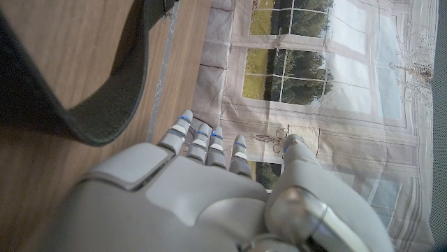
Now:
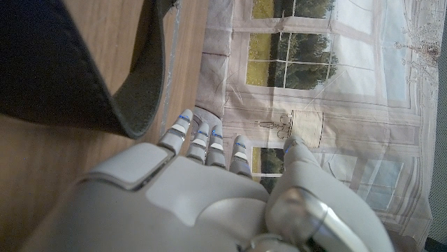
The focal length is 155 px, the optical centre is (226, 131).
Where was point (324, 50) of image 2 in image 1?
[320, 67]
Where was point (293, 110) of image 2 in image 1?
[289, 125]
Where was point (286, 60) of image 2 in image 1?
[282, 75]
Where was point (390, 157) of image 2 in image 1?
[387, 176]
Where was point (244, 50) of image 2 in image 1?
[241, 64]
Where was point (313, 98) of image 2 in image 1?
[309, 113]
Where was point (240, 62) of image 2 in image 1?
[237, 75]
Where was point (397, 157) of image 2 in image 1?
[395, 176]
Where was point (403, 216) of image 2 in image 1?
[404, 240]
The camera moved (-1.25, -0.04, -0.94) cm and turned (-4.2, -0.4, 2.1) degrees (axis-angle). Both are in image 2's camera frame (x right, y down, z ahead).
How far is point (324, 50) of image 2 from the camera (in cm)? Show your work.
Same point in image 1: (320, 67)
Lens distortion: small, but non-square pixels can throw off triangulation
Depth by eye ≈ 47.8 cm
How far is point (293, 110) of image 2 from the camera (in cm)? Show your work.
Same point in image 1: (289, 125)
Lens distortion: small
With the camera's turn undone = (289, 125) rotated by (4.2, 0.4, -2.1) degrees = (290, 111)
Shift in x = 290 - 293 = -3 px, too small to triangulate
Depth by eye ≈ 50.8 cm
